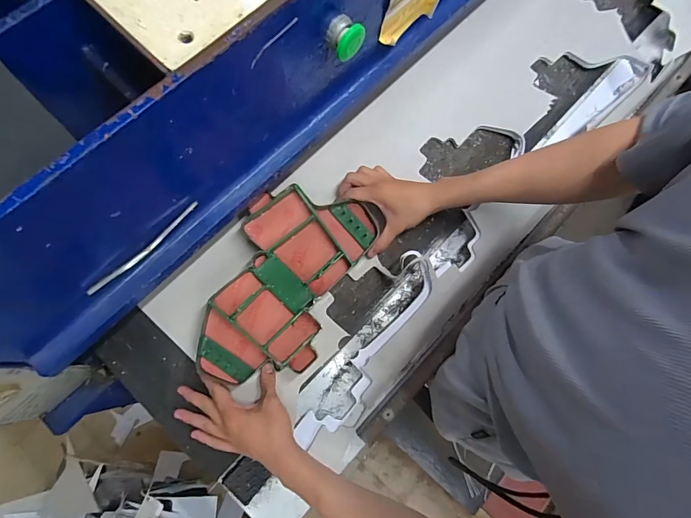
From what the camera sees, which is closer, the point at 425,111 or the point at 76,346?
the point at 76,346

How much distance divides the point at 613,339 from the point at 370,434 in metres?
0.367

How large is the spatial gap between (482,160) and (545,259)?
287 millimetres

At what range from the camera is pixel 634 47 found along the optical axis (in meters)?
0.725

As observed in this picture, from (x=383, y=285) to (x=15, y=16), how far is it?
1.620 feet

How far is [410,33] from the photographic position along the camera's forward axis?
54.7 centimetres

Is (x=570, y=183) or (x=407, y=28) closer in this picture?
(x=570, y=183)

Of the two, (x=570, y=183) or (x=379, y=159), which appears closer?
(x=570, y=183)

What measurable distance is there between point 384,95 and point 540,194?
29.6 cm

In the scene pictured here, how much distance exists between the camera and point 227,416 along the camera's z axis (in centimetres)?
49.6

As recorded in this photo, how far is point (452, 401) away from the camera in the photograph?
0.517m

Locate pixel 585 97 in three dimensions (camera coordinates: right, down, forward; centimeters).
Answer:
(43.6, -29.4, 70.4)

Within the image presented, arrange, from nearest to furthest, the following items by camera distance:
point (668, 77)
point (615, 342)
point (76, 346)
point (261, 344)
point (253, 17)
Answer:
1. point (615, 342)
2. point (253, 17)
3. point (76, 346)
4. point (261, 344)
5. point (668, 77)

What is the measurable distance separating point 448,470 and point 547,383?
1.200m

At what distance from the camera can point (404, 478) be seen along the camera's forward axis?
4.771 ft

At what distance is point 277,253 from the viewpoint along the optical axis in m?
0.563

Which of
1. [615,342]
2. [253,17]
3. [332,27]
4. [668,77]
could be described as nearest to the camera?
[615,342]

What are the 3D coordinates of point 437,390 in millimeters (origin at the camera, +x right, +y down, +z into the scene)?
(132, 188, 553)

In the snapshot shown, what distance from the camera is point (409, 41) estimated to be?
0.553 m

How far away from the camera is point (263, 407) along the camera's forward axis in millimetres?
492

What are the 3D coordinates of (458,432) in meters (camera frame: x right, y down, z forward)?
(0.153, 0.234, 0.522)

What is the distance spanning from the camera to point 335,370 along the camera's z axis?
57.9 centimetres

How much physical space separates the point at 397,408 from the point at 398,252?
0.228 m
